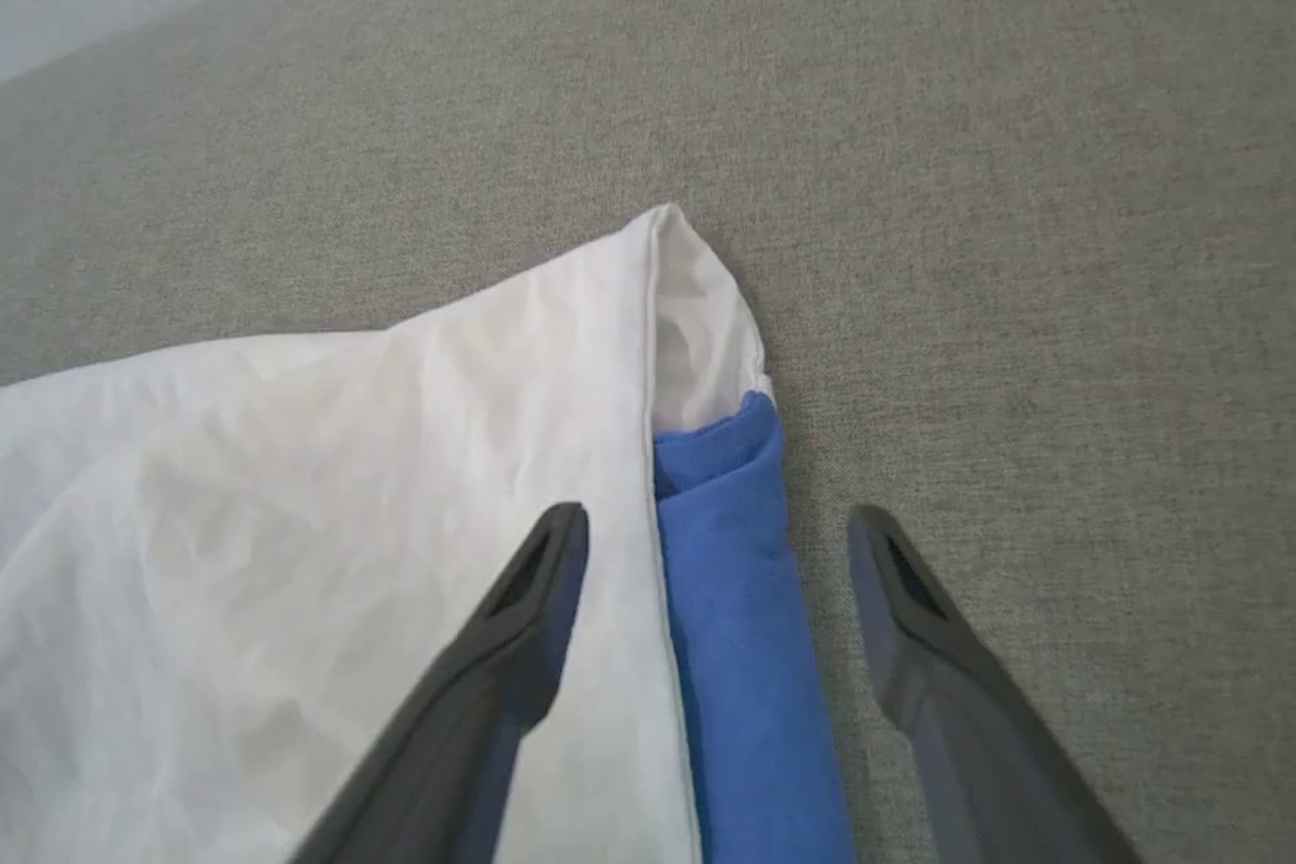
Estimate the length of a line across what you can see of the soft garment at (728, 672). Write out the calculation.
Real size ≈ 3.0 cm
Opposite edges: (683, 678), (814, 662)
Size in pixels = √((814 − 683)² + (678 − 662)²) = 132 px
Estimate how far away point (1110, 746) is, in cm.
14.2
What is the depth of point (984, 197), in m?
0.186
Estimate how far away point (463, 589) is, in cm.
18.1
